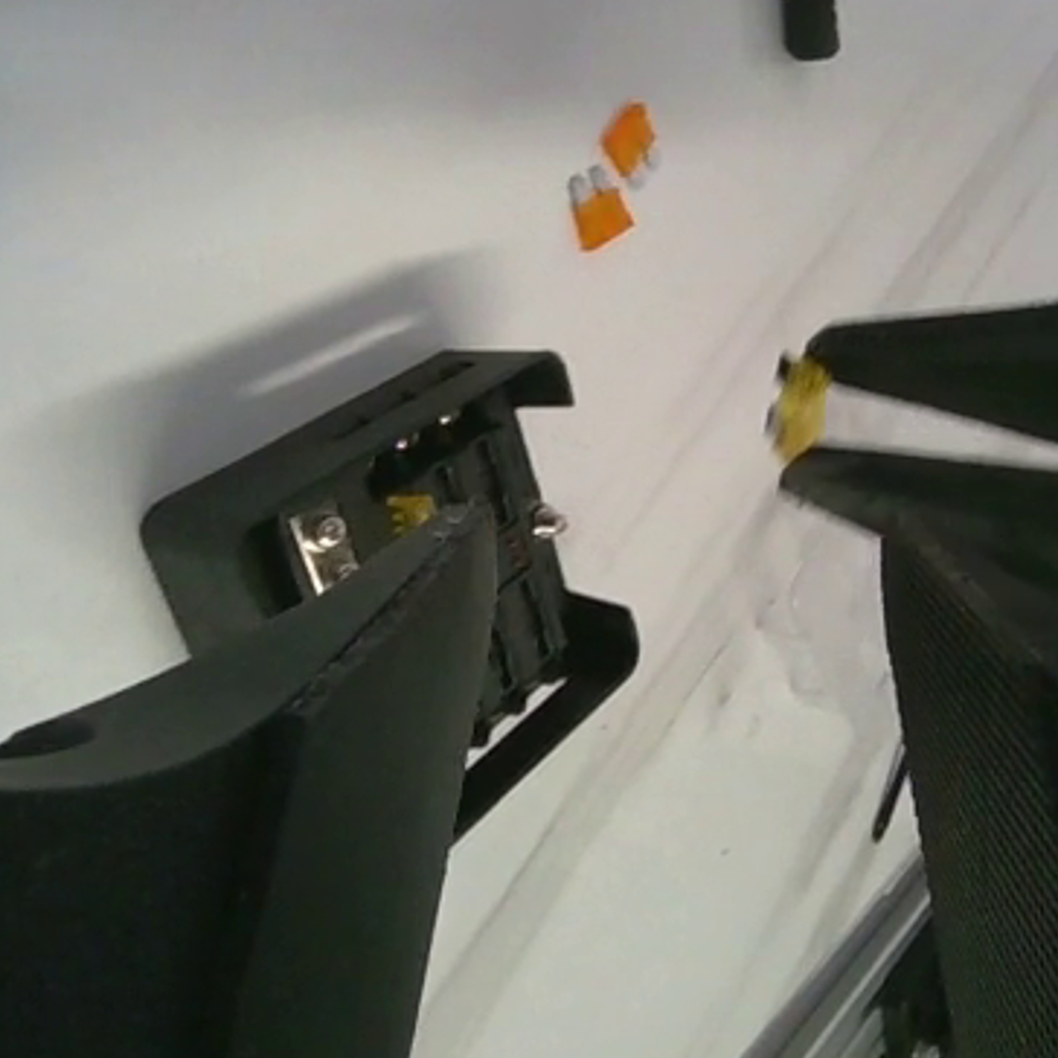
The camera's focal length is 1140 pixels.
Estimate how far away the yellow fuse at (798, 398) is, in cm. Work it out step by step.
True size ≈ 1.8 cm
Edge pixels: (791, 461), (804, 357)
Apparent size = √((804 - 791)² + (461 - 357)²) = 105 px
Distance from the camera = focal length × true size / apparent size = 1140 × 1.8 / 105 = 19.5 cm
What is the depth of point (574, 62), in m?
0.30
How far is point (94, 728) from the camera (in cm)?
7.7
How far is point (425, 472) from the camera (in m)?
0.23
